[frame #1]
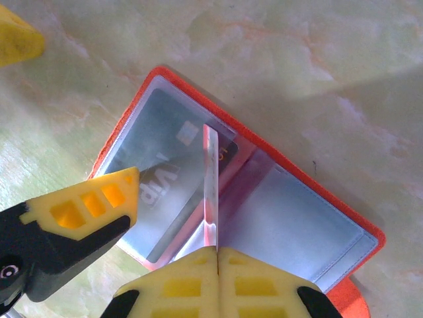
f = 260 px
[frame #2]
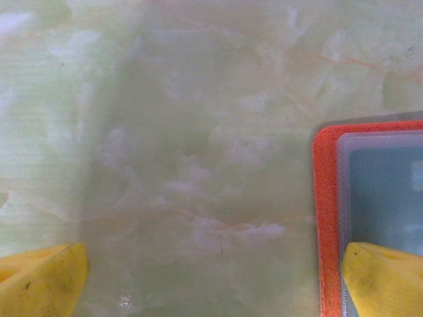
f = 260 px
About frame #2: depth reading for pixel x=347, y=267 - 94 millimeters
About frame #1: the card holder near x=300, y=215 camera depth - 129 millimeters
